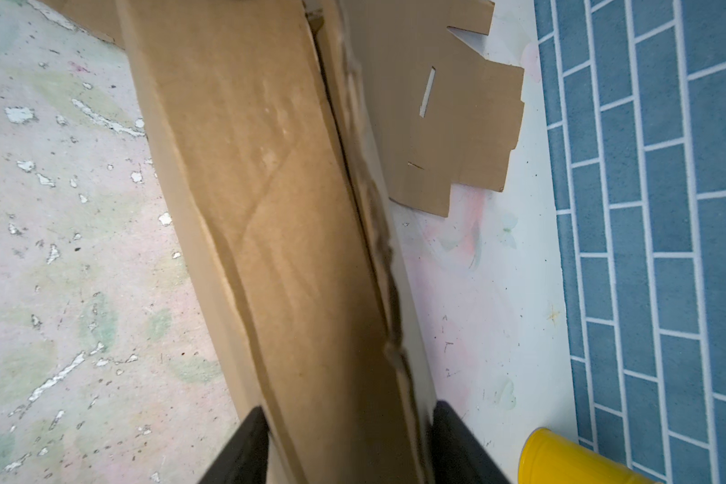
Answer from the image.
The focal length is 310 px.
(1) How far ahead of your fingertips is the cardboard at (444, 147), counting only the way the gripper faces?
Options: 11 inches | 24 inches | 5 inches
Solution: 11 inches
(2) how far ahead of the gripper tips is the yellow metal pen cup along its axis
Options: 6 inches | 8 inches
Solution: 6 inches
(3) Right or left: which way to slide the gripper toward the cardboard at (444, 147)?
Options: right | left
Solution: right
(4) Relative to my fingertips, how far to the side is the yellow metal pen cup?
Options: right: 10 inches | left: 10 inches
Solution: right: 10 inches
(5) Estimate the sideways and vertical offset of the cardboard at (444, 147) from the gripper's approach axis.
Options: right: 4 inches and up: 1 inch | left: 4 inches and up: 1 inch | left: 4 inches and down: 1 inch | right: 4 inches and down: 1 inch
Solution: right: 4 inches and up: 1 inch
